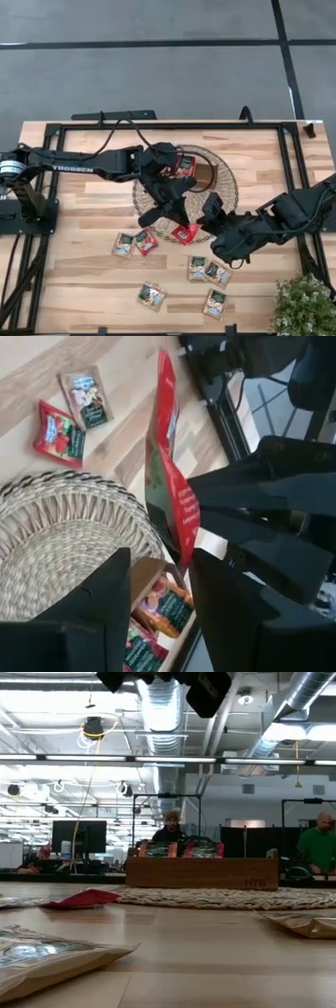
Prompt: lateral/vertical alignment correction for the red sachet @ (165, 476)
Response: right by 0 millimeters, then up by 31 millimeters

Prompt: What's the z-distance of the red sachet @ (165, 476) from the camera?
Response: 95 millimeters

